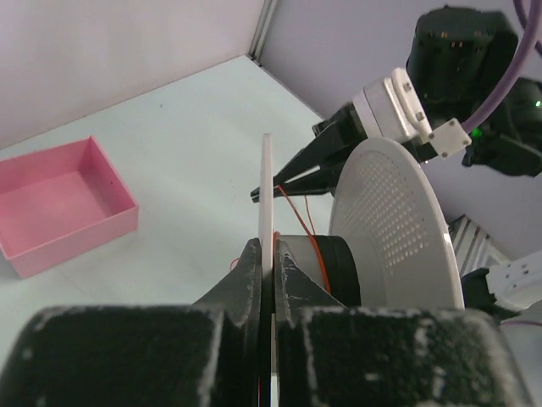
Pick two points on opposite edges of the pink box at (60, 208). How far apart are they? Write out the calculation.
Physical size ≈ 16.4 cm
Endpoints: (35, 152), (81, 253)
Size in the image = sqrt((81 - 35)^2 + (253 - 152)^2) = 111 px
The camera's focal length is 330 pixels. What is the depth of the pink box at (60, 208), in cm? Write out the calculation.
Depth = focal length * physical size / size in the image = 330 * 16.4 / 111 = 48.8 cm
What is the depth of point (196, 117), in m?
0.722
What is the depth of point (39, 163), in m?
0.496
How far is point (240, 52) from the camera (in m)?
0.907
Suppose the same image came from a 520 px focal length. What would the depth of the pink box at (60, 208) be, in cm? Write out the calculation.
Depth = focal length * physical size / size in the image = 520 * 16.4 / 111 = 76.8 cm
